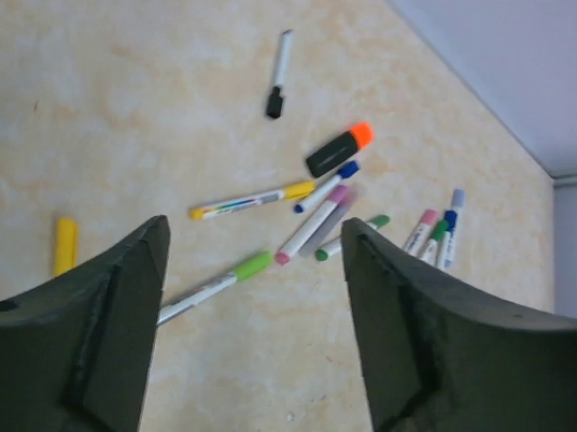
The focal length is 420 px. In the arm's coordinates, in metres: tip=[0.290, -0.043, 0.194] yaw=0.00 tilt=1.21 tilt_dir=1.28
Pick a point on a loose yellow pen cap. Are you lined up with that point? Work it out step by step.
Loose yellow pen cap: at (65, 244)
Spot straight below the gripper: (98, 252)
Error right in the picture ≈ -0.025 m
Error up in the picture ≈ 0.005 m
Picture right, in the arm's axes = (cos(yaw), sin(yaw)) = (cos(0.00), sin(0.00)) = (1.000, 0.000)
Picture up, in the arm's axes = (-sin(yaw), cos(yaw)) = (0.000, 1.000)
Move = error right × picture right + error up × picture up = -0.025 × (1.000, 0.000) + 0.005 × (0.000, 1.000) = (-0.025, 0.005) m
New position = tip + move = (0.290, -0.043) + (-0.025, 0.005) = (0.265, -0.038) m
Distance to move = √((-0.025)² + 0.005²) = 0.025 m
Lined up (within 0.02 m)? 0.025 ≥ 0.02, so no
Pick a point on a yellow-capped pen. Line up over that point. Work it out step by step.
Yellow-capped pen: at (249, 201)
Spot straight below the gripper: (98, 252)
Error right in the picture ≈ 0.127 m
Error up in the picture ≈ 0.050 m
Picture right, in the arm's axes = (cos(yaw), sin(yaw)) = (cos(0.00), sin(0.00)) = (1.000, 0.000)
Picture up, in the arm's axes = (-sin(yaw), cos(yaw)) = (0.000, 1.000)
Move = error right × picture right + error up × picture up = 0.127 × (1.000, 0.000) + 0.050 × (0.000, 1.000) = (0.127, 0.050) m
New position = tip + move = (0.290, -0.043) + (0.127, 0.050) = (0.417, 0.007) m
Distance to move = √(0.127² + 0.050²) = 0.136 m
Lined up before the move (within 0.02 m)? 0.136 ≥ 0.02, so no
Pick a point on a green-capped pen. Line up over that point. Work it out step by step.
Green-capped pen: at (216, 284)
Spot straight below the gripper: (98, 252)
Error right in the picture ≈ 0.095 m
Error up in the picture ≈ -0.022 m
Picture right, in the arm's axes = (cos(yaw), sin(yaw)) = (cos(0.00), sin(0.00)) = (1.000, 0.000)
Picture up, in the arm's axes = (-sin(yaw), cos(yaw)) = (0.000, 1.000)
Move = error right × picture right + error up × picture up = 0.095 × (1.000, 0.000) + (-0.022) × (0.000, 1.000) = (0.095, -0.022) m
New position = tip + move = (0.290, -0.043) + (0.095, -0.022) = (0.385, -0.065) m
Distance to move = √(0.095² + (-0.022)²) = 0.098 m
Lined up before the move (within 0.02 m)? 0.098 ≥ 0.02, so no
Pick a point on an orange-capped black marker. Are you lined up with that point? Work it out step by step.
Orange-capped black marker: at (340, 147)
Spot straight below the gripper: (98, 252)
Error right in the picture ≈ 0.244 m
Error up in the picture ≈ 0.120 m
Picture right, in the arm's axes = (cos(yaw), sin(yaw)) = (cos(0.00), sin(0.00)) = (1.000, 0.000)
Picture up, in the arm's axes = (-sin(yaw), cos(yaw)) = (0.000, 1.000)
Move = error right × picture right + error up × picture up = 0.244 × (1.000, 0.000) + 0.120 × (0.000, 1.000) = (0.244, 0.120) m
New position = tip + move = (0.290, -0.043) + (0.244, 0.120) = (0.534, 0.077) m
Distance to move = √(0.244² + 0.120²) = 0.272 m
Lined up (within 0.02 m)? 0.272 ≥ 0.02, so no
